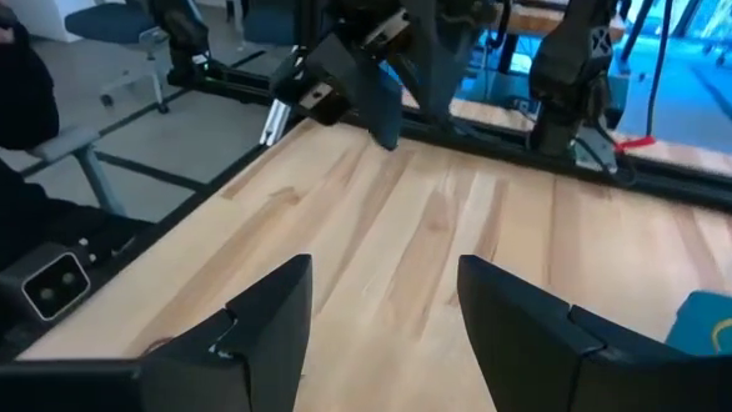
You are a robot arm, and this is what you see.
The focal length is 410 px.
quick check: the surface at [414, 180] or the surface at [362, 249] closer to cam? Return JSON.
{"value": "surface at [362, 249]"}
Do you think the surface at [28, 347] or the surface at [686, 272] is closer to the camera? Return JSON.
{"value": "surface at [28, 347]"}
How far does the surface at [279, 401] lie from the point of view of this shot? Answer in metres. Return JSON.
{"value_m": 0.075}
